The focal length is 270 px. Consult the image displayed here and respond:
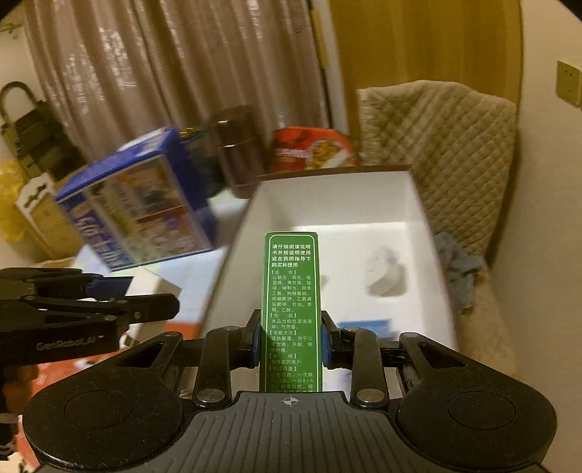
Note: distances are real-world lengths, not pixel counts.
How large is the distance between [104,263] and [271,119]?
1.159 meters

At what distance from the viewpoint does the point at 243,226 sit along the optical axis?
36.5 cm

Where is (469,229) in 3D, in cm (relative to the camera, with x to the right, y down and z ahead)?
(50.4, -6.5, 64.8)

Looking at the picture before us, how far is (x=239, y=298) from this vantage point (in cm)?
33.8

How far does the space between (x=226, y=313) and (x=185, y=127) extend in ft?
4.547

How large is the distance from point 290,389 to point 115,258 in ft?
1.785

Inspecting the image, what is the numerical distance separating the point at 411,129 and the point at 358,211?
0.855ft

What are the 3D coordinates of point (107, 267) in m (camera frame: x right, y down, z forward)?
(-0.415, 0.036, 0.520)

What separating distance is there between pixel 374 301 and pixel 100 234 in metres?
0.512

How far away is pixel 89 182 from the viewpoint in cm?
36.4

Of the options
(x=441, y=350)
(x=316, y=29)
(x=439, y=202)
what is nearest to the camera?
(x=441, y=350)

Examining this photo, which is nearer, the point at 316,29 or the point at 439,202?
the point at 439,202

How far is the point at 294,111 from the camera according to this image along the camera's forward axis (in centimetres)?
133.1

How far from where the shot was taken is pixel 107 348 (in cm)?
10.5

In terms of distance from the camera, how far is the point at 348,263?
1.374ft

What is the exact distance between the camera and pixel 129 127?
1.385 meters

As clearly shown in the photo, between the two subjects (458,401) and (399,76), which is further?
(399,76)

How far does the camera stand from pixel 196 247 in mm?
495

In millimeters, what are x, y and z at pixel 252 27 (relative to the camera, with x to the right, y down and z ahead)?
(-179, -1080, 969)

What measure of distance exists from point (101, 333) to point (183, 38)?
4.987 feet

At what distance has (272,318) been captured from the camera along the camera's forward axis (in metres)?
0.118

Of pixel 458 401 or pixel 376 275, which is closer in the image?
pixel 458 401

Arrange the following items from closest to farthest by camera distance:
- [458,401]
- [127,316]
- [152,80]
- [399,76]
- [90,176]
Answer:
[458,401], [127,316], [90,176], [399,76], [152,80]
